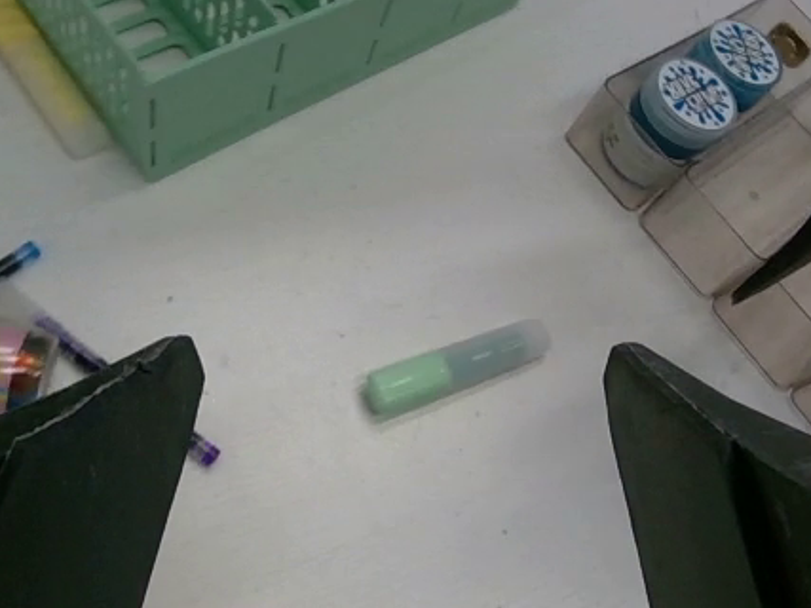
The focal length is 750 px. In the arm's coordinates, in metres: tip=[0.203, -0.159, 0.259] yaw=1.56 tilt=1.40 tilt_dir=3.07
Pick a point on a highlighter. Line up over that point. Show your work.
Highlighter: at (416, 380)
Spot straight below the gripper: (243, 547)
Error right in the image ≈ 0.080 m
Error up in the image ≈ 0.089 m
Image right, in the arm's axes = (cos(yaw), sin(yaw)) = (cos(1.56), sin(1.56)) = (0.011, 1.000)
Image up, in the arm's axes = (-sin(yaw), cos(yaw)) = (-1.000, 0.011)
Move = error right * image right + error up * image up = 0.080 * (0.011, 1.000) + 0.089 * (-1.000, 0.011) = (-0.088, 0.081) m
Target = tip + move = (0.203, -0.159) + (-0.088, 0.081) = (0.115, -0.078) m
Distance to move = sqrt((-0.088)^2 + 0.081^2) = 0.120 m
Lined up to begin with (within 0.02 m)? 0.120 >= 0.02, so no
